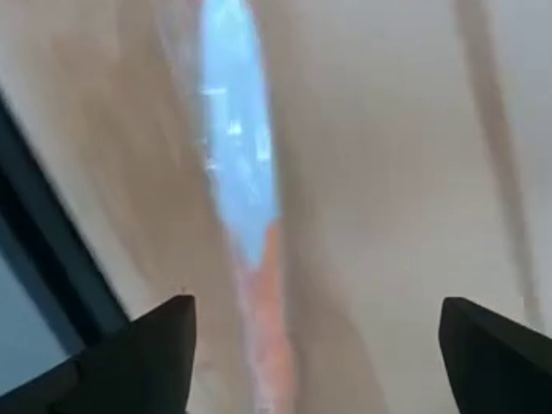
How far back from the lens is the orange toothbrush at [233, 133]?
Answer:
4.5 inches
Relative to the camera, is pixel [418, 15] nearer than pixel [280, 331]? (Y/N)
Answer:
Y
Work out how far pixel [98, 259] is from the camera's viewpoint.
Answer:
4.8 inches
